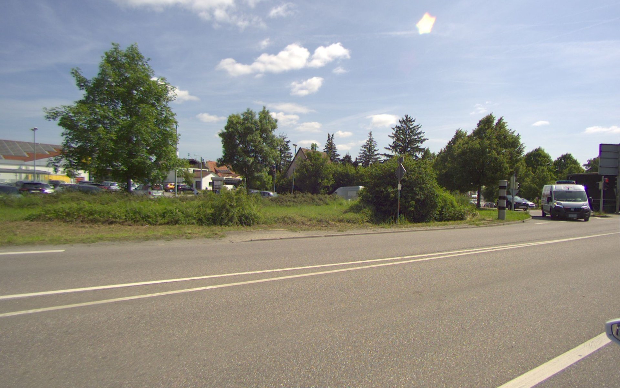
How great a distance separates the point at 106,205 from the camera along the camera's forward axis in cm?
1360

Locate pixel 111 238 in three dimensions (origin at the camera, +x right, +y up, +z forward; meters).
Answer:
(-5.95, -1.19, 9.39)

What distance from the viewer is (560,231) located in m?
13.5

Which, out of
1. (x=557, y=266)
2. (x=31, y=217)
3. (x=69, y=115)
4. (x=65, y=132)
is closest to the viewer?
(x=557, y=266)

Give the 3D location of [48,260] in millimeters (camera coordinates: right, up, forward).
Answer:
(-5484, -1269, 6608)

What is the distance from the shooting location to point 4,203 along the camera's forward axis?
14.1 metres

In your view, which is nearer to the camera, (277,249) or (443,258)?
(443,258)

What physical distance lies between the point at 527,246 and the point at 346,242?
17.4ft

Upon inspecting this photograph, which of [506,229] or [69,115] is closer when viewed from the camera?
[506,229]

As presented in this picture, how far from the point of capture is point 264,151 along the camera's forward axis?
26041 millimetres

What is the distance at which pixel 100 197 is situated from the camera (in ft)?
54.0

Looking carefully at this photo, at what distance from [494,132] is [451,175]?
706cm

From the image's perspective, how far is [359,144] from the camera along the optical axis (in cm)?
7325

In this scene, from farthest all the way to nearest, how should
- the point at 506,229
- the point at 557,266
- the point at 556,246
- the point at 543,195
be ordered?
the point at 543,195 > the point at 506,229 > the point at 556,246 > the point at 557,266

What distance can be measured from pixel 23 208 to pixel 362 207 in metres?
17.6

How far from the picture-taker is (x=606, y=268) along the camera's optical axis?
6716mm

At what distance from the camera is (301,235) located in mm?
10687

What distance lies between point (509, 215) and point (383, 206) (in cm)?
807

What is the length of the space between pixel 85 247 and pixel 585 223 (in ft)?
74.0

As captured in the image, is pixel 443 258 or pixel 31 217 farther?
pixel 31 217

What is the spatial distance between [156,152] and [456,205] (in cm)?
2104

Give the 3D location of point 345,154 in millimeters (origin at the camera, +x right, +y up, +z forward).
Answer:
(7809, 9445, 74251)

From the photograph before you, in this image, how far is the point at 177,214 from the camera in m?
14.3
